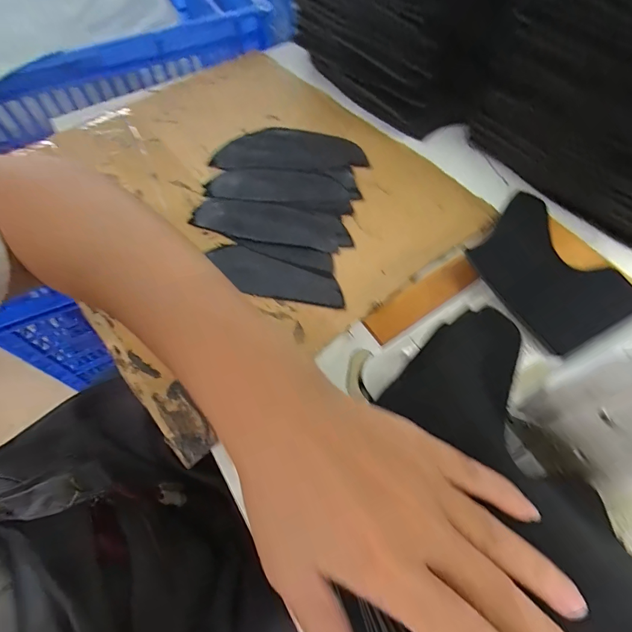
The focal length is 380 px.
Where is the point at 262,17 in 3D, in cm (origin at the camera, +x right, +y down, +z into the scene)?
(-7.6, -42.8, 54.1)

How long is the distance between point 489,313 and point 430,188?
22.0 centimetres

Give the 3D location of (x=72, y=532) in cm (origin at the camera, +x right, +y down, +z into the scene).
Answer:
(-16.8, 14.9, 26.0)

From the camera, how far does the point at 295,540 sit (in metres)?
0.14

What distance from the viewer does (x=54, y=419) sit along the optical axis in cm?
39.9

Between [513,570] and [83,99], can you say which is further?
[83,99]

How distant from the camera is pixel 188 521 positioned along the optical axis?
391mm

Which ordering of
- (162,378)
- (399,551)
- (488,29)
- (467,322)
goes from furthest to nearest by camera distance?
(488,29) > (162,378) > (467,322) > (399,551)

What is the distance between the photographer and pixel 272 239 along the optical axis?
1.121 feet

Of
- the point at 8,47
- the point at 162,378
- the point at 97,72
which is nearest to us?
the point at 162,378

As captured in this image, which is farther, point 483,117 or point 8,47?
point 8,47

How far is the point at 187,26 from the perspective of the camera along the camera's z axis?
476 mm

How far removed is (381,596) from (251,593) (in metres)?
0.30

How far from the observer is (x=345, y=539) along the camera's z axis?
0.13 meters

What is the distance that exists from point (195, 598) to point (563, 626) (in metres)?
0.32

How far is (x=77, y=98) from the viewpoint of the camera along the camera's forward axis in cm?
48.5

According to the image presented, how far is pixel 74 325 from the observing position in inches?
31.30

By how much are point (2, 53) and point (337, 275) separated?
647mm

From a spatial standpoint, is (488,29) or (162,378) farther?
(488,29)

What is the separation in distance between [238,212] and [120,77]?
301 millimetres

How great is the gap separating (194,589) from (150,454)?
5.47 inches

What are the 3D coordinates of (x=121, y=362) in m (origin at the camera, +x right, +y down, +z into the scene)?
(-0.150, 0.036, 0.290)

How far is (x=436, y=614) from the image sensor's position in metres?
0.13
